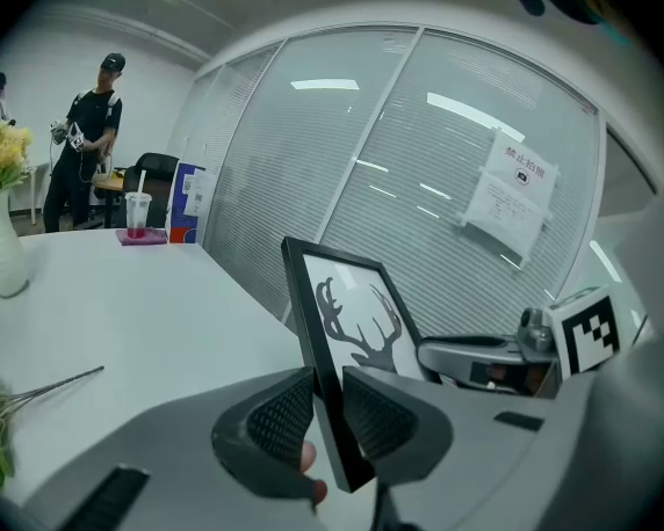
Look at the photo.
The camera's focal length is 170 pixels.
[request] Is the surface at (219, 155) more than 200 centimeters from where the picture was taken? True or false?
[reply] False.
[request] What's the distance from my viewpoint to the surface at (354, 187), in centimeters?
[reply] 76 centimeters.
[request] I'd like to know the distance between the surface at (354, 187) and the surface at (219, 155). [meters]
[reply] 1.25 meters.
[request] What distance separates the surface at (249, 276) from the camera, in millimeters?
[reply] 1169 millimeters.
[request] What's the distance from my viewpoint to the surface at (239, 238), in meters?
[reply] 1.17 meters.
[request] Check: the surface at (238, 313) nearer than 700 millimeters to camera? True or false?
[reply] True.
